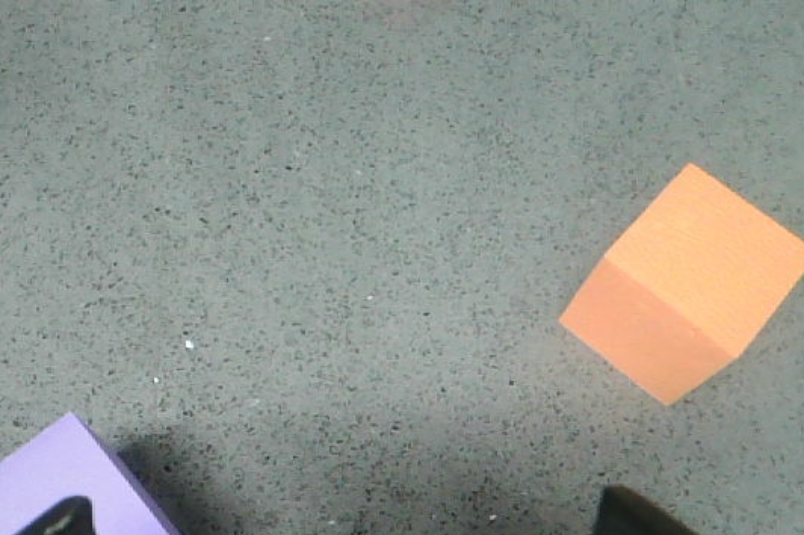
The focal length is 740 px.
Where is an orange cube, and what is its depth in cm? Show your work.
Position in the image: (677, 298)
Opposite edges: (621, 371), (750, 205)
Apparent span = √((750 - 621)² + (371 - 205)²) = 210 px
True span ≈ 8.3 cm
Depth = focal length × true span / apparent span = 740 × 8.3 / 210 = 29.2 cm
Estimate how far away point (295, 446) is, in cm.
31.4
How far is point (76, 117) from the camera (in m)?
0.37
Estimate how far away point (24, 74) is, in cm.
38.0
